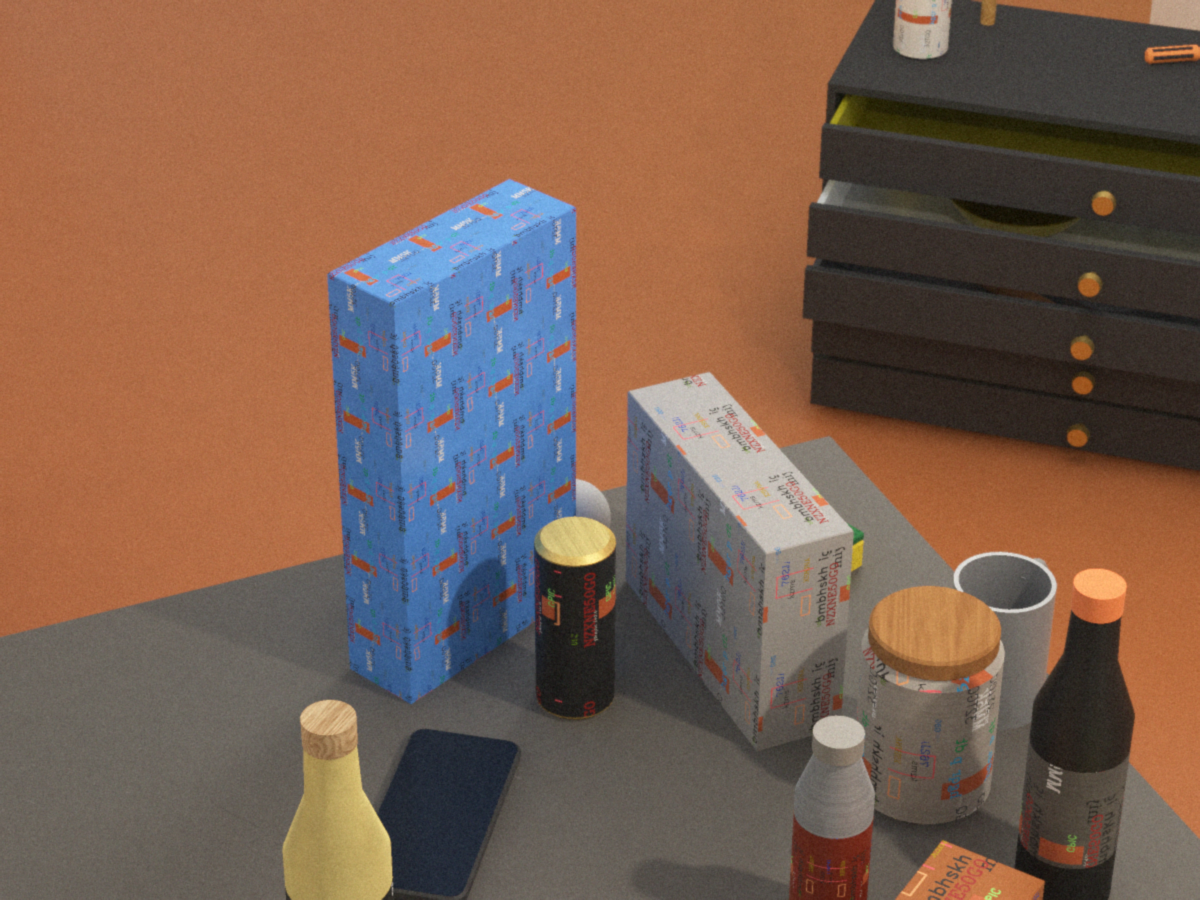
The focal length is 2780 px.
Prompt: How far back from the lens is the spot at pixel column 703, row 332? A rough figure will do.
Response: ~12 ft

Prompt: What is the distance between the camera and the bottle at column 833, row 816? A rough figure will do.
Response: ~5 ft

Prompt: hey which is further back, the jar at column 930, row 703 or the spot at pixel column 324, row 381
Response: the spot at pixel column 324, row 381

Prompt: I need to know which is nearer the camera, the spot at pixel column 1132, row 74 or the box at column 737, row 558.
Response: the box at column 737, row 558

Prompt: The spot at pixel column 582, row 373 is how far from the camera? A rough figure will do.
Response: ~12 ft

Prompt: Please report the distance between the lens and the spot at pixel column 439, row 61. A rough figure will do.
Response: ~14 ft

Prompt: How far are the spot at pixel column 439, row 61 and the box at column 737, row 558 from each other? A rough figure will do.
Response: ~9 ft

Prompt: Any idea how far the spot at pixel column 703, row 332 is from the jar at column 930, row 703? A rough figure will do.
Response: ~6 ft

